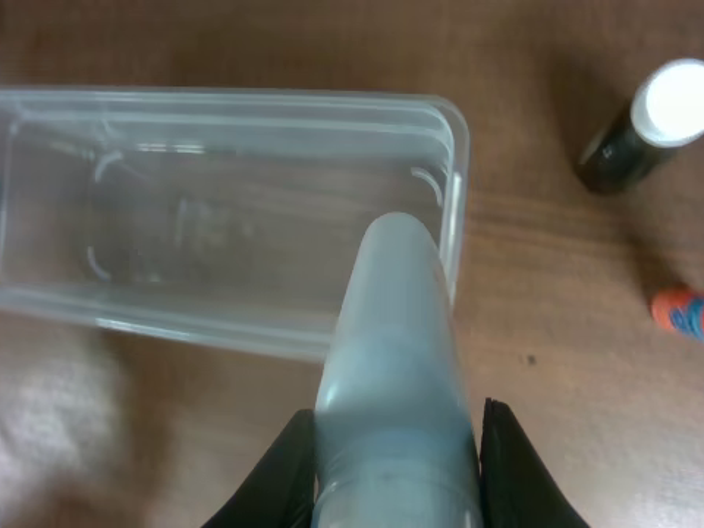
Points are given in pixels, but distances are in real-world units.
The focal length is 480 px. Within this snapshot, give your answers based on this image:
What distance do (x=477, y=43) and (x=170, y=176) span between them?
0.249 meters

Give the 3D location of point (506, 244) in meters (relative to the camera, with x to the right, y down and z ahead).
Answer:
(0.103, -0.013, 0.310)

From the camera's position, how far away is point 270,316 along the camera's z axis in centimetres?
35.6

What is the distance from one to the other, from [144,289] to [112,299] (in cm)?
3.2

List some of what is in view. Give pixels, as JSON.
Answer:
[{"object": "pale grey tube", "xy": [392, 323]}]

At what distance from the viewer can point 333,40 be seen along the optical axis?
0.344 m

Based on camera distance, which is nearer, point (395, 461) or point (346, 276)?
point (395, 461)

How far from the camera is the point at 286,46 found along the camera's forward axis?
35.4cm

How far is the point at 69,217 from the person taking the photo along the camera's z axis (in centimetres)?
40.5

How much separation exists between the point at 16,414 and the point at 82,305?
0.385 ft

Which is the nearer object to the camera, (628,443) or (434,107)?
(434,107)

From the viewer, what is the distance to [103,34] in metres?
0.398

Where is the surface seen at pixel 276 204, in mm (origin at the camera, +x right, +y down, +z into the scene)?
(-55, -44, 355)

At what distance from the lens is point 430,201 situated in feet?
1.062

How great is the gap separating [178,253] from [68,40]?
0.210m

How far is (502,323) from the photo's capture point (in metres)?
0.310

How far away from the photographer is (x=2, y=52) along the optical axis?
42.6 cm
